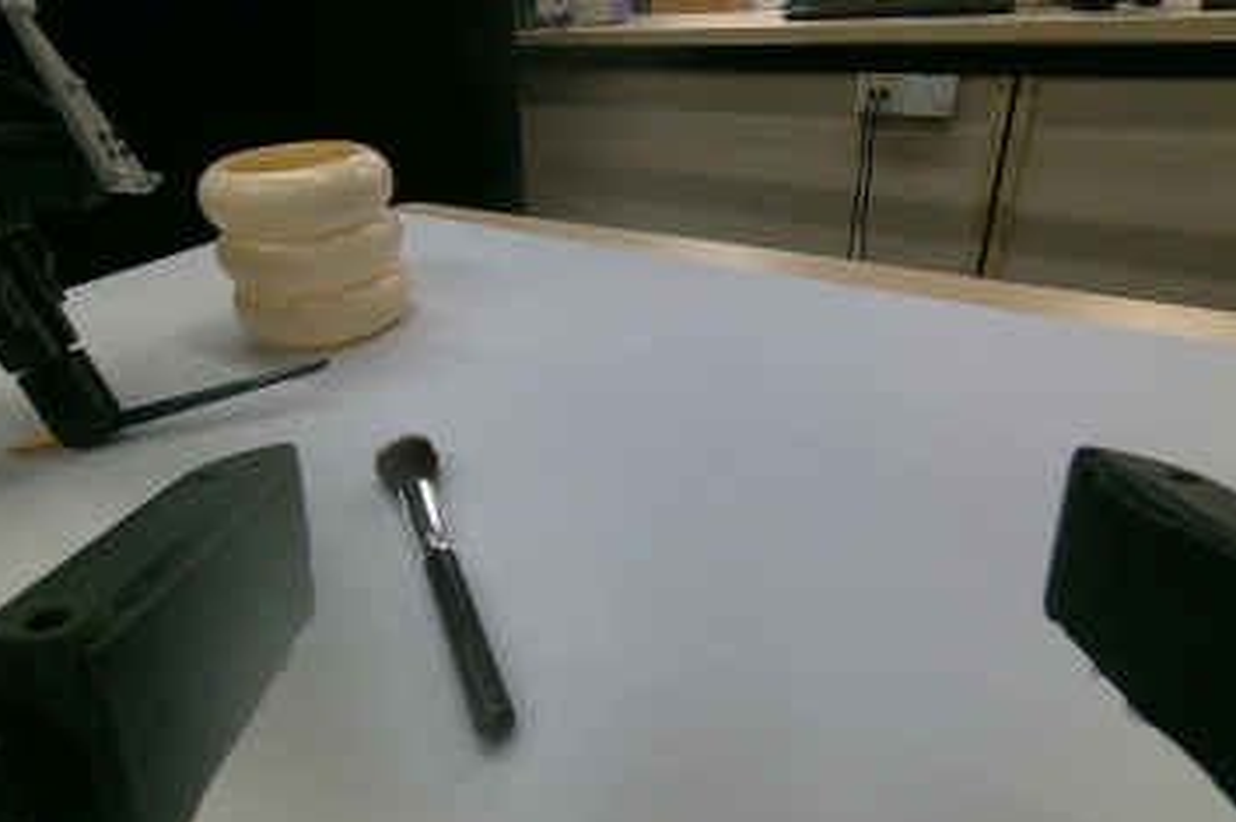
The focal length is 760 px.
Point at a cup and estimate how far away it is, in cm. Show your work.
Location: (302, 246)
Edges: (218, 259), (401, 231)
Size in the image = √((401 - 218)² + (259 - 231)²) = 185 px
Real size ≈ 9.9 cm
Distance = focal length × real size / size in the image = 760 × 9.9 / 185 = 40.7 cm
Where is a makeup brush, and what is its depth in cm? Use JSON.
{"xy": [446, 589], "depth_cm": 24.4}
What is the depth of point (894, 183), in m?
1.434
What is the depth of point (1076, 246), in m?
1.352
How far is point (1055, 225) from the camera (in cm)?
135.6
